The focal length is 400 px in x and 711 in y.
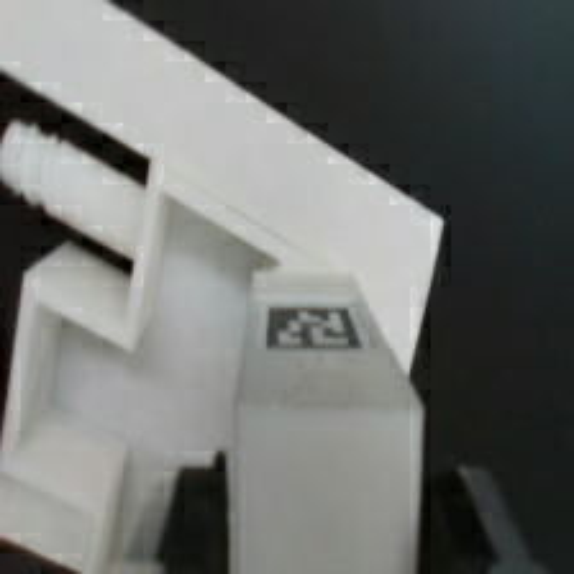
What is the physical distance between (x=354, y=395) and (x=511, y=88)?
126 millimetres

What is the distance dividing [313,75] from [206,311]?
0.066m

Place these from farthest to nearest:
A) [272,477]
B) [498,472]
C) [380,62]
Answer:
1. [498,472]
2. [380,62]
3. [272,477]

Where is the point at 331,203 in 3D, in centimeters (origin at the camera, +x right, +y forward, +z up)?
(1.3, 13.1, 1.4)

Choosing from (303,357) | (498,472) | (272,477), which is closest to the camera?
(272,477)

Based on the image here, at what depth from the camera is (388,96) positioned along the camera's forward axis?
6.10 inches

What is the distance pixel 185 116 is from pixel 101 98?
2.5 cm

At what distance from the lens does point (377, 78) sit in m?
0.154

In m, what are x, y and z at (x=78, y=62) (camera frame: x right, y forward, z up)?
(-0.062, 0.119, 0.036)

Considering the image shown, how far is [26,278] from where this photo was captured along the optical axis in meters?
0.128

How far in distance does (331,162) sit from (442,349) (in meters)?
0.075

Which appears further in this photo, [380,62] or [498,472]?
[498,472]

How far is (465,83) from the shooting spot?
157 millimetres

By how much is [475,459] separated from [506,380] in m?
0.023

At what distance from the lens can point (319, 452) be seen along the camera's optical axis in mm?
68

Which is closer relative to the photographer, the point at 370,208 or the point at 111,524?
the point at 370,208

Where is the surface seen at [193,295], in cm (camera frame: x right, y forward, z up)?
(-3.8, 15.7, -0.3)

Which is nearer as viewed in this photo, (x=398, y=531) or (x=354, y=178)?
(x=398, y=531)

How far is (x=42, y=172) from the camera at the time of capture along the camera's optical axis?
0.431 ft

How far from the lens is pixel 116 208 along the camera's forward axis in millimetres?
136

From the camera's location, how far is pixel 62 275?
136mm

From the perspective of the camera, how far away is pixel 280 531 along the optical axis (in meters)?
0.062

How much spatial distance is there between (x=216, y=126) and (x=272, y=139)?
0.69 inches
